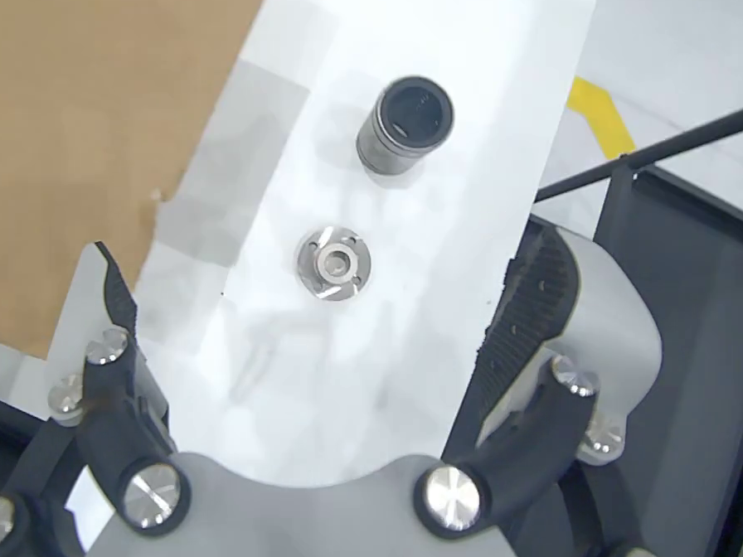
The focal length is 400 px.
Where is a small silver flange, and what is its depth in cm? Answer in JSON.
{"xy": [335, 256], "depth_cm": 30.6}
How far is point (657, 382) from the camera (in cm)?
52.5
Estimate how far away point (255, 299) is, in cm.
29.9
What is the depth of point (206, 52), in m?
0.163
